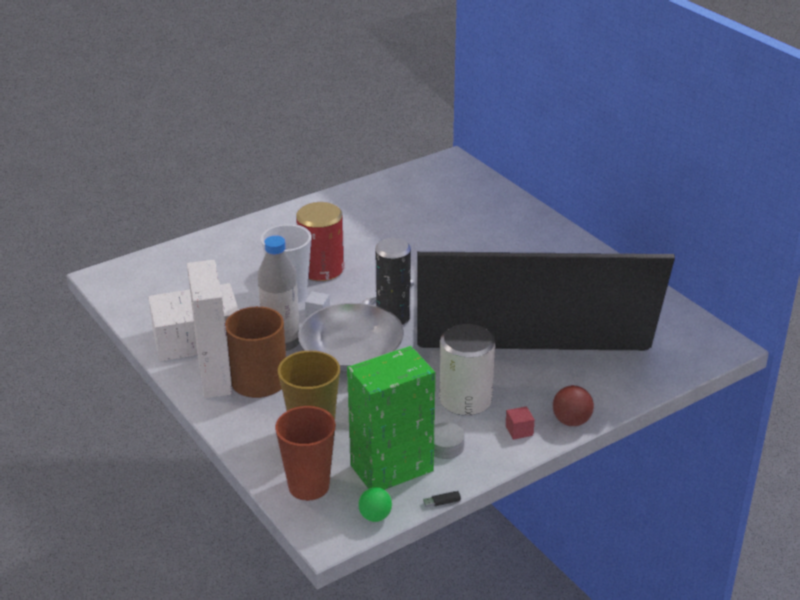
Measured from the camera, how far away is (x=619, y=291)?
1.790 meters

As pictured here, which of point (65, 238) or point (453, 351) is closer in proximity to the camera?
point (453, 351)

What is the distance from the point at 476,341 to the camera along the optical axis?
1.743 metres

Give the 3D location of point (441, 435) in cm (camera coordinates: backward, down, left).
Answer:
(-171.7, 18.2, -5.6)

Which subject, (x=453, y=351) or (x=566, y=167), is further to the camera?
(x=566, y=167)

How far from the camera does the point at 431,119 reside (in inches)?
169.08

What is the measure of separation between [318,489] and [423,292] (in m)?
0.331

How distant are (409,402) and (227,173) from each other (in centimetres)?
251.1

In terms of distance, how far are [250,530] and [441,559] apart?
41.3cm

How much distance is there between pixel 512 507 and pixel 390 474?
3.656 ft

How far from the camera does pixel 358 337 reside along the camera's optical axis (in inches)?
75.93

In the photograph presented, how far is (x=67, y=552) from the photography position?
267.4cm

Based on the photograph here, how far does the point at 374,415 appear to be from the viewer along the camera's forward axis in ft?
5.190

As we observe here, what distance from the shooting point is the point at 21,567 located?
8.659ft

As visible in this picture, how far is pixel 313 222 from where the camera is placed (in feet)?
6.555

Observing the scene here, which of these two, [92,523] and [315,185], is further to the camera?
[315,185]

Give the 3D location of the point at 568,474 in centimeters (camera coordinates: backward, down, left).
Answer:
(-248.6, 33.8, -32.7)

